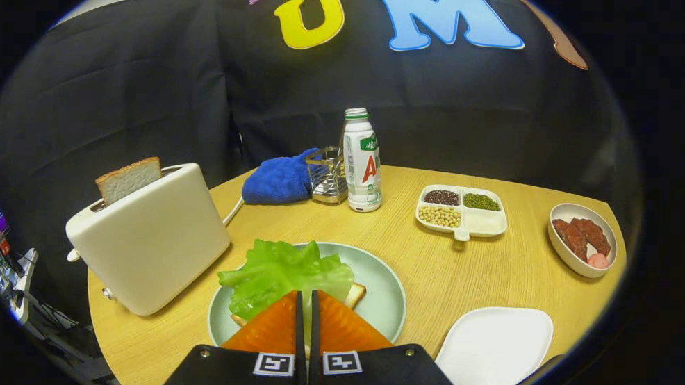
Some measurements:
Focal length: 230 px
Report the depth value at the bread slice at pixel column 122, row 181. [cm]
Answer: 21.3 centimeters
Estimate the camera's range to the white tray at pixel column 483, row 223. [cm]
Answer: 28.2 centimeters
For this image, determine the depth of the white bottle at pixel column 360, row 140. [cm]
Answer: 35.0 centimeters
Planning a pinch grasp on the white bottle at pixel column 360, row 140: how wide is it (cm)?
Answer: 5.9 centimeters
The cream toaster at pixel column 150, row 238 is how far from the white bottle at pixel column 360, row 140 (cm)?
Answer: 34.3 centimeters
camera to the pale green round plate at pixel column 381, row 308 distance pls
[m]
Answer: 0.201 meters
